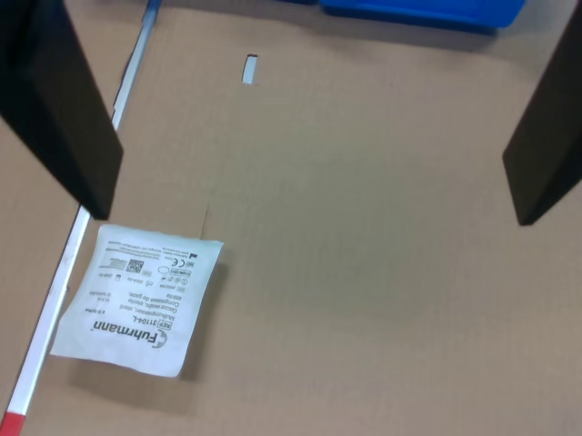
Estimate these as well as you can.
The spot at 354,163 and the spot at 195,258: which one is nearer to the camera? the spot at 195,258
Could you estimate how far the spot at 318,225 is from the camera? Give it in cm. 37.3 centimeters
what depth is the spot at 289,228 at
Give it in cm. 37.1 centimeters
